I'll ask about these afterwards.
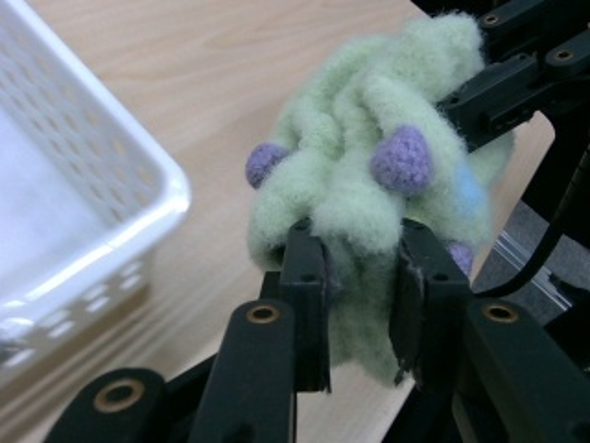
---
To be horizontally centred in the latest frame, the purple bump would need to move left.
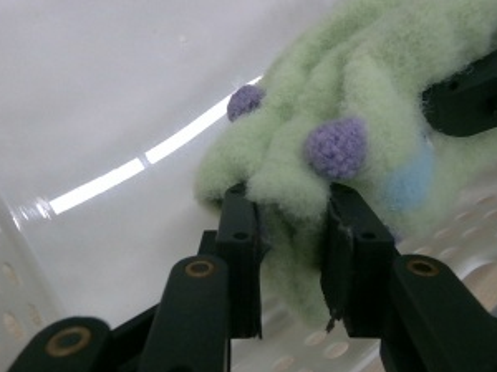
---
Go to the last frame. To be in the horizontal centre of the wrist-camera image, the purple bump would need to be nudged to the left.
